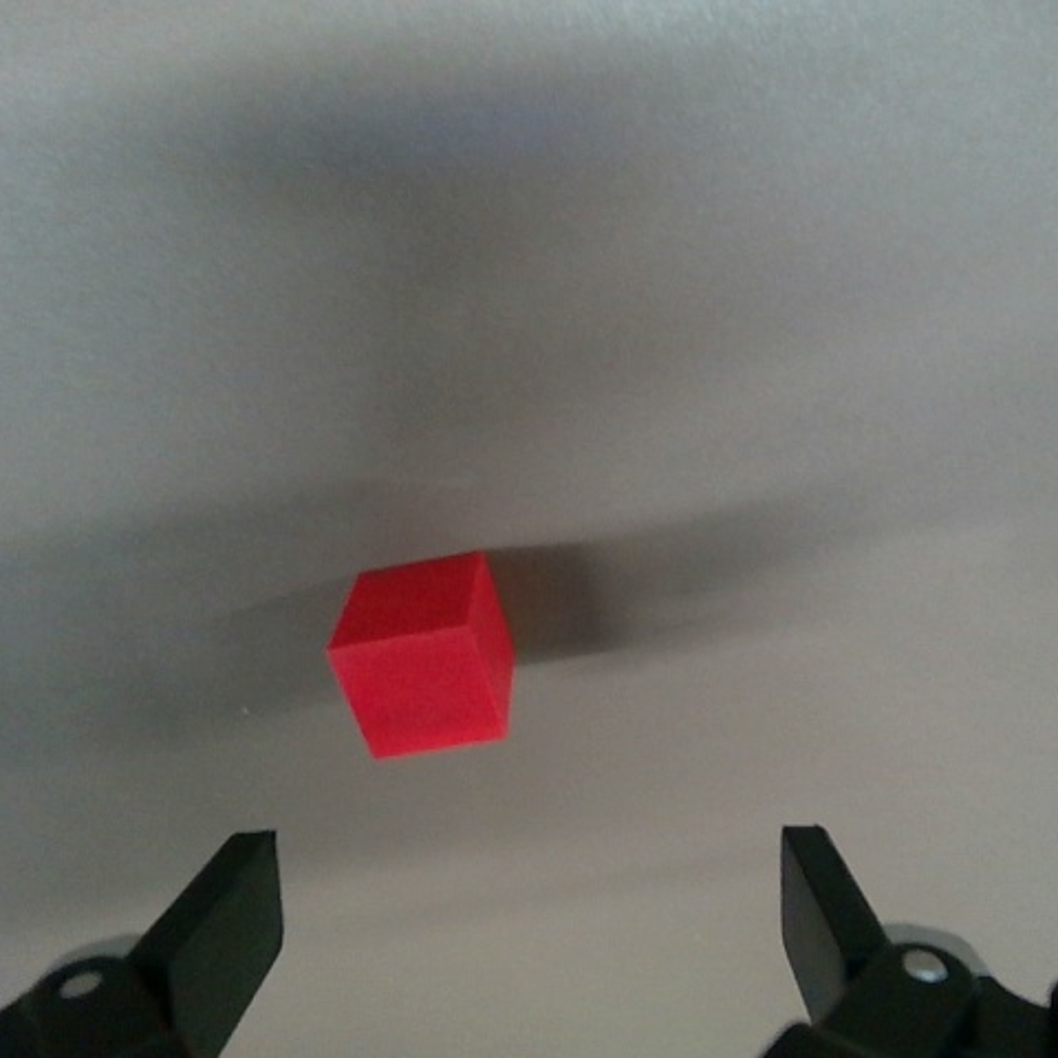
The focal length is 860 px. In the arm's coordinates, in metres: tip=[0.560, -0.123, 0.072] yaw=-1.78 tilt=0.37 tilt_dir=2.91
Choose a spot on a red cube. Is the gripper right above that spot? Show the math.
Red cube: pixel (424, 657)
Going straight down, the gripper lands at: (546, 621)
Error right in the picture ≈ -0.026 m
Error up in the picture ≈ 0.013 m, after correcting for the viewing angle (in raw pixels, the point is below the landing spot)
Picture right, in the arm's axes = (cos(yaw), sin(yaw)) = (cos(-1.78), sin(-1.78)) = (-0.208, -0.978)
Picture up, in the arm's axes = (-sin(yaw), cos(yaw)) = (0.978, -0.208)
Move = error right * picture right + error up * picture up = -0.026 * (-0.208, -0.978) + 0.013 * (0.978, -0.208) = (0.018, 0.023) m
Target = tip + move = (0.560, -0.123) + (0.018, 0.023) = (0.578, -0.100) m
Length of the move = sqrt(0.018^2 + 0.023^2) = 0.029 m
Lined up (within 0.02 m)? 0.029 >= 0.02, so no
